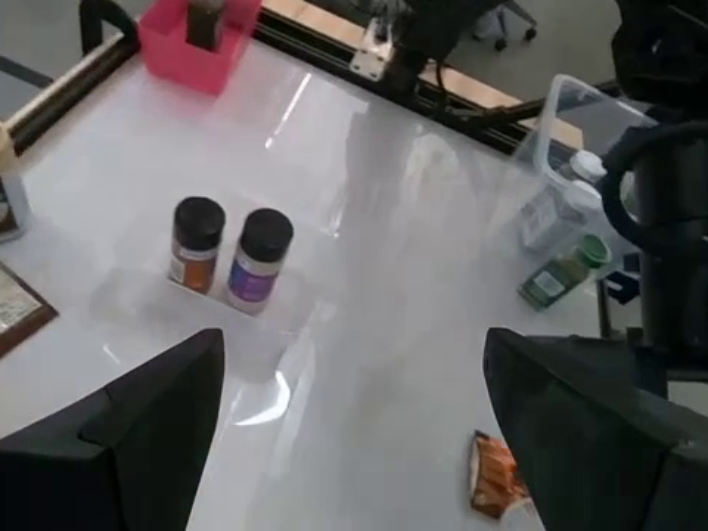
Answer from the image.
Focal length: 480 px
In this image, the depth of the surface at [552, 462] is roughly 8 centimetres.
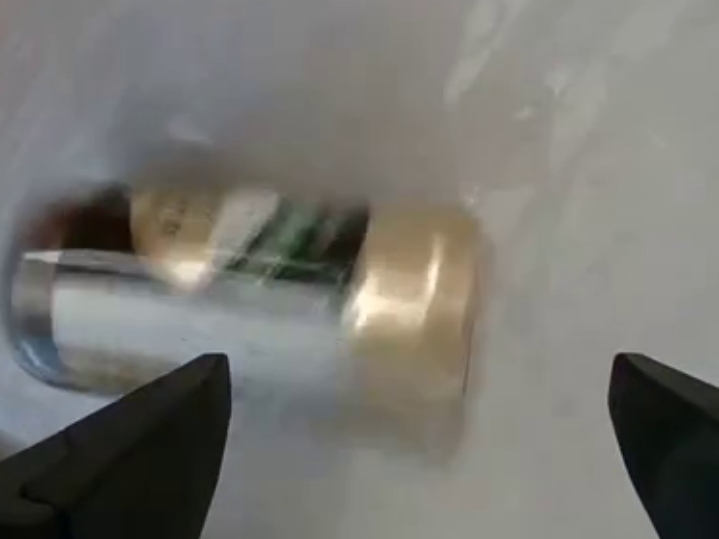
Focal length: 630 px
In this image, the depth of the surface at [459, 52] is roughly 18 centimetres.
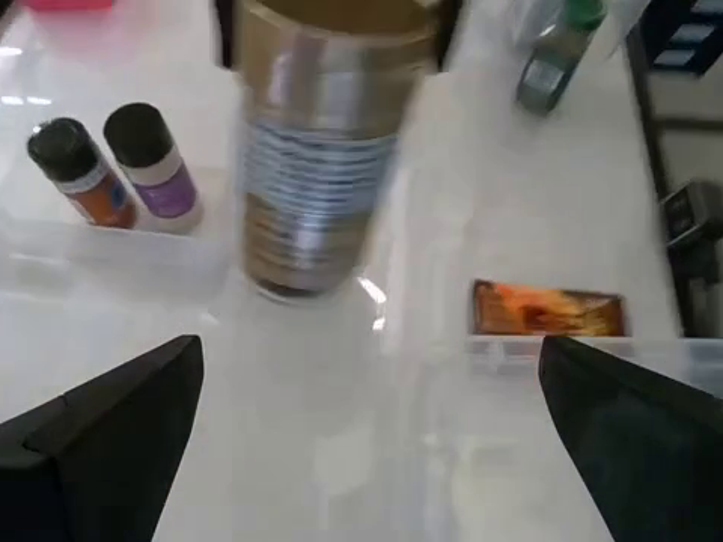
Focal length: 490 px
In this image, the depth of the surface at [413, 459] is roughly 36 centimetres.
